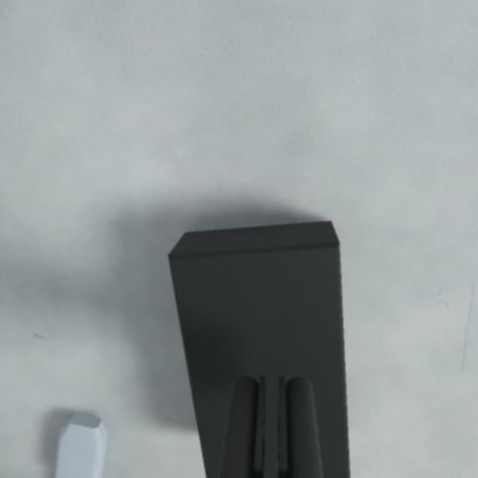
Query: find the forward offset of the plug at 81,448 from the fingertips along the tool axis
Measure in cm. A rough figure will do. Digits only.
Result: 3
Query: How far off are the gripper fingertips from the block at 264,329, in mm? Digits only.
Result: 22
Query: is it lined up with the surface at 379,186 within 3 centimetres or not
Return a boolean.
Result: False
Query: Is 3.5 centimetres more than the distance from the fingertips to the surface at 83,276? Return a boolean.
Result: False
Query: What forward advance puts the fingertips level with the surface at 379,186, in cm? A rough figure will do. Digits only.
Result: 4
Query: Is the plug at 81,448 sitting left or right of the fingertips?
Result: left
